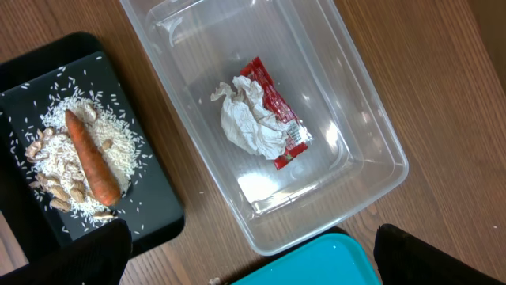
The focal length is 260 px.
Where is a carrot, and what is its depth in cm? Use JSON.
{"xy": [103, 181], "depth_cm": 31.4}
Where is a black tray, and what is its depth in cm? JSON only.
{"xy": [74, 52], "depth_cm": 32.0}
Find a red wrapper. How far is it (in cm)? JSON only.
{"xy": [254, 71], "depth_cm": 30.4}
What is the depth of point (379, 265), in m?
0.093
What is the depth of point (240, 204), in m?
0.356
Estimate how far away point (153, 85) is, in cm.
34.5
